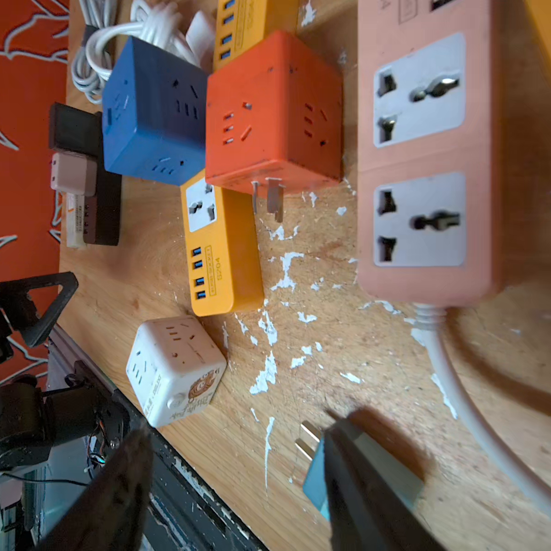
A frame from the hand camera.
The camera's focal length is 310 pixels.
How far off is the blue cube socket from the hand's fingertips? A rough figure will do. Tell me briefly. roughly 0.18 m
Should you shift left or right to be lined up with the plug near <176, 366>? Tell me briefly. Left, that's it.
If I want the fingers aimed exactly at the orange cube, how do I shift them without going forward? A rough figure will do. Answer in a sentence. Correction is 0.02 m right and 0.09 m up.
Along the approach axis only, how far from the fingertips to the orange cube? A rough figure will do. Tell me briefly. Close to 0.10 m.
Depth to the plug near <176, 366>, please. A rough figure will do. Tell me briefly. Estimated at 0.22 m.
